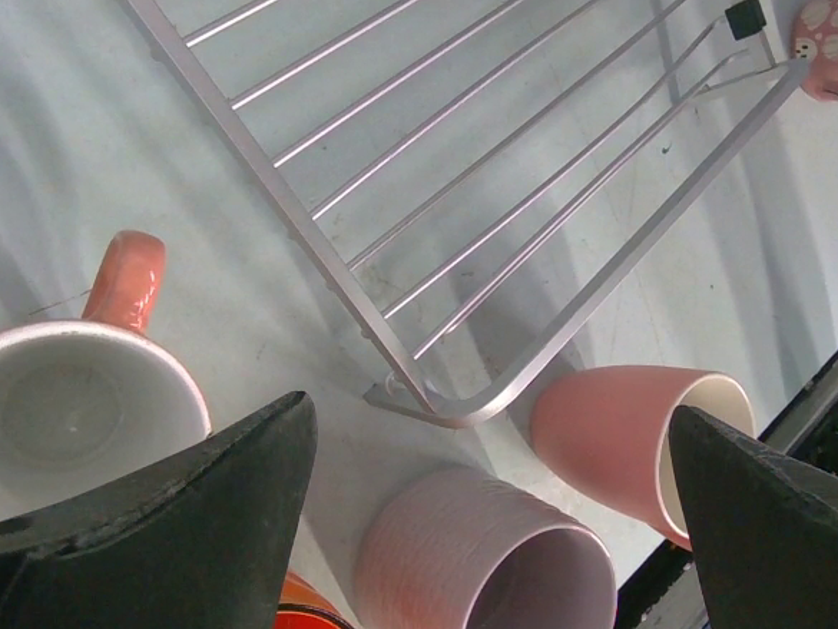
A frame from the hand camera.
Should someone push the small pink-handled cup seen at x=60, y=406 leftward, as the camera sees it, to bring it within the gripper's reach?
no
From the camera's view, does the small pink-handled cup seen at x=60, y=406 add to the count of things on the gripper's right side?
no
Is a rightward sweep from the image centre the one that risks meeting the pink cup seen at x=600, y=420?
yes
